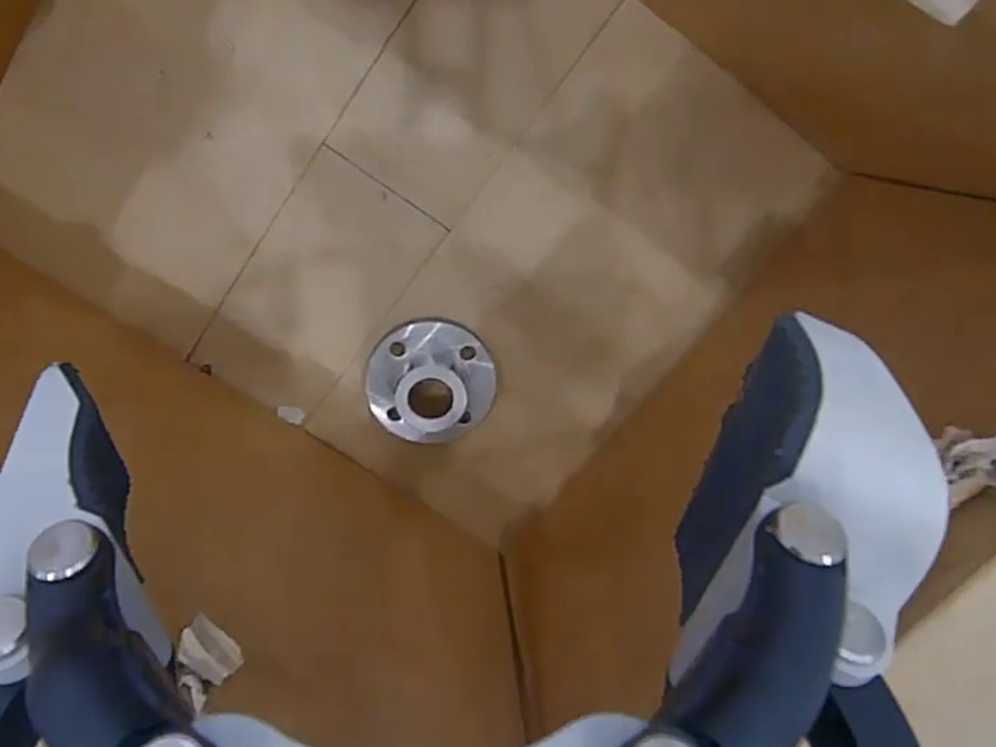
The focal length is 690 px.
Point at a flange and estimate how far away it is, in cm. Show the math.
Location: (429, 358)
Edge pixels: (364, 381), (496, 381)
Apparent size = 496 − 364 = 132 px
True size ≈ 5.7 cm
Distance = focal length × true size ÷ apparent size = 690 × 5.7 ÷ 132 = 29.8 cm
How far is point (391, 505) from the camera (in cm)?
30.3
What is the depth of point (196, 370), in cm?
29.5
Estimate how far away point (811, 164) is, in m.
0.27
